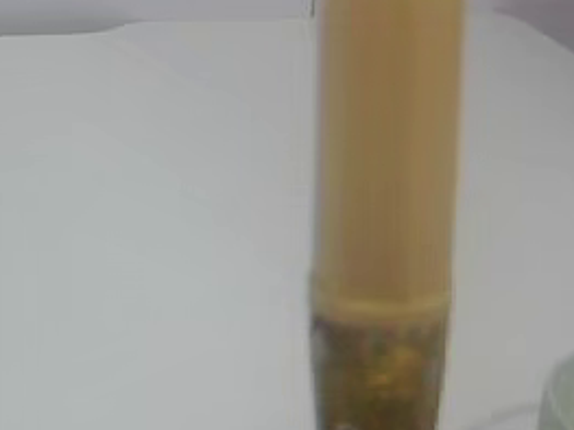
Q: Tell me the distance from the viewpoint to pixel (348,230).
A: roughly 9.8 centimeters
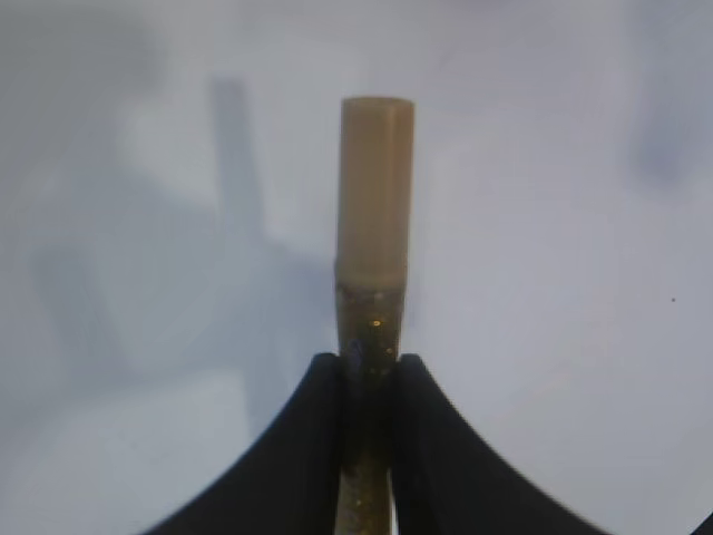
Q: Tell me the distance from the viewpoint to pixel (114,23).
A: roughly 18.3 centimeters
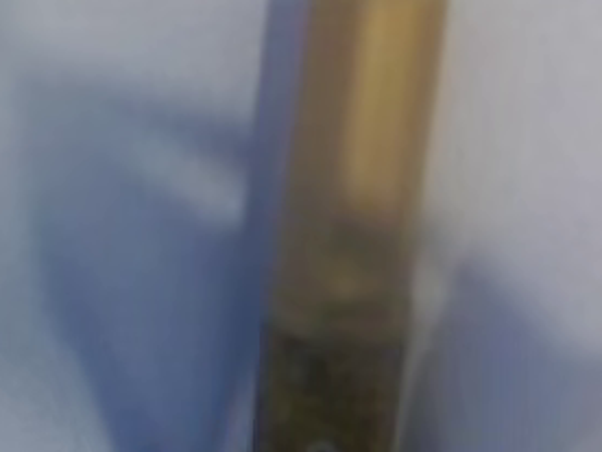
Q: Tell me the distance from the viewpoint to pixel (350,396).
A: roughly 9.9 centimeters
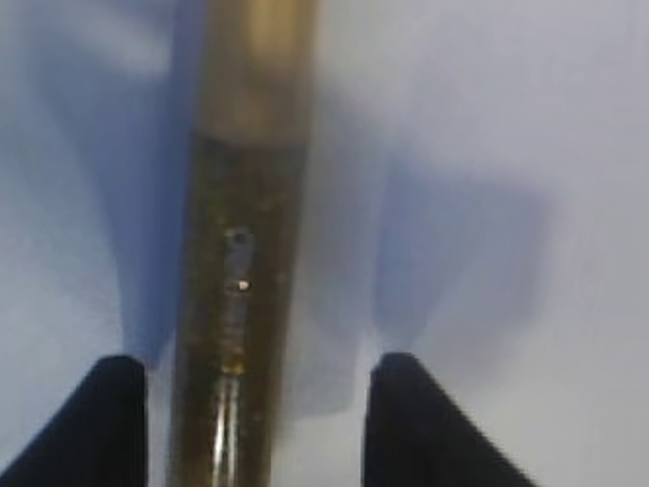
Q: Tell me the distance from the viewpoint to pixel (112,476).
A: roughly 9.4 centimeters
